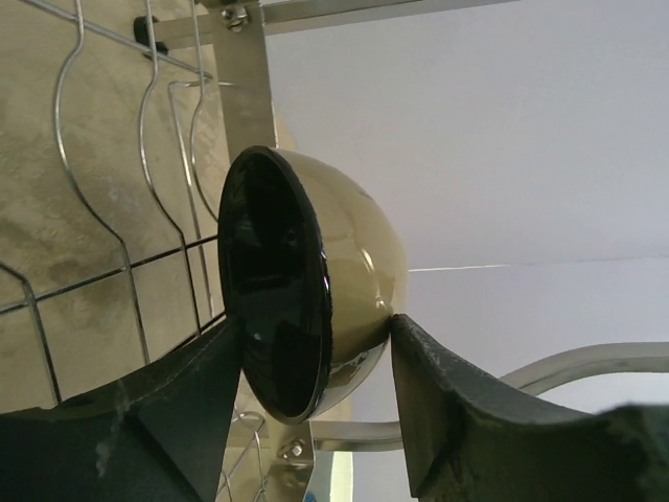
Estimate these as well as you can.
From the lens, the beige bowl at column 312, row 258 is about 0.12 metres away.
